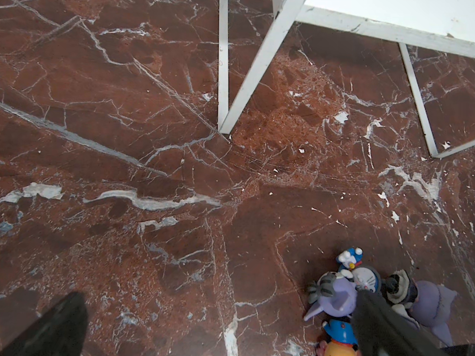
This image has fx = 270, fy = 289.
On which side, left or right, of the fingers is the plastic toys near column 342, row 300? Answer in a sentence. The side of the gripper that the plastic toys near column 342, row 300 is on is the right.
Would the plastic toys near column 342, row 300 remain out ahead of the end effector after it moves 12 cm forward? No.
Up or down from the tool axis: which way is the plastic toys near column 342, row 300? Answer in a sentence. For pointing at the plastic toys near column 342, row 300, the required vertical shift in gripper coordinates is down.
